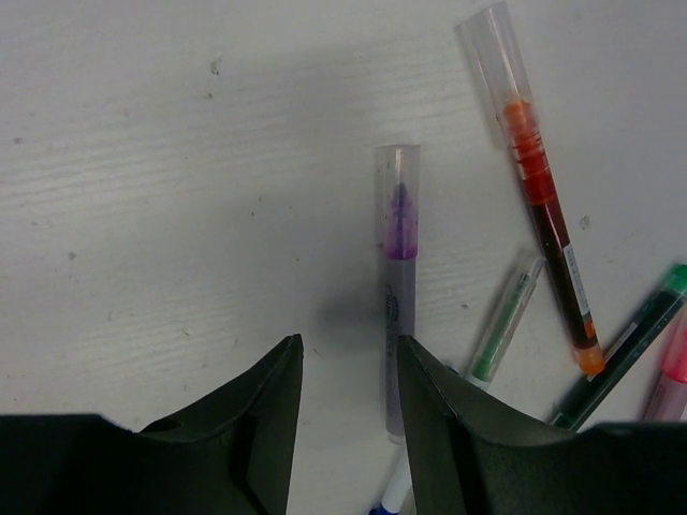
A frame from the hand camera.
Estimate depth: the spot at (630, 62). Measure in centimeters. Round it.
Around 14 cm.
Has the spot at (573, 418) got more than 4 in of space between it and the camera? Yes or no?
Yes.
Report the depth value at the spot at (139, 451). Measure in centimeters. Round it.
That's 4 cm.
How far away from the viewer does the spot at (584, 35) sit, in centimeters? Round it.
That's 14 cm.
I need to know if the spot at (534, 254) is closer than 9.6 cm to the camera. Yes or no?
No.
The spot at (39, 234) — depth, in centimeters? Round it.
Looks like 15 cm.
